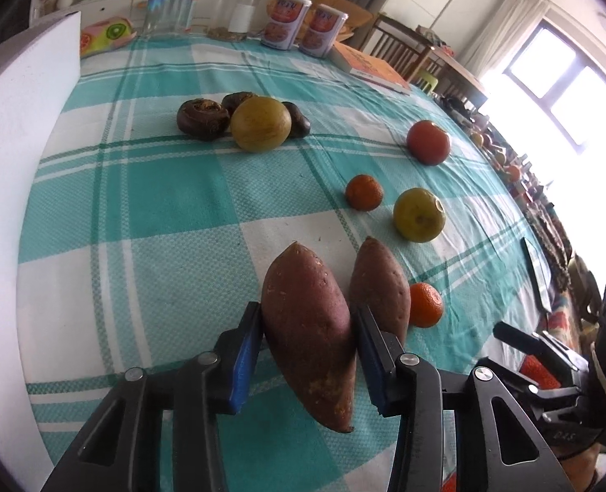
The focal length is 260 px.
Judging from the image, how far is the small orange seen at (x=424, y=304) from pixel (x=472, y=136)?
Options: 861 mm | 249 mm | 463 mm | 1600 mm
861 mm
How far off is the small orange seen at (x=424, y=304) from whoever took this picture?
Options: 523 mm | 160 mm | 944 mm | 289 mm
160 mm
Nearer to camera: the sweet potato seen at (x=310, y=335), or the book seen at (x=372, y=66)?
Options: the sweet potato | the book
the sweet potato
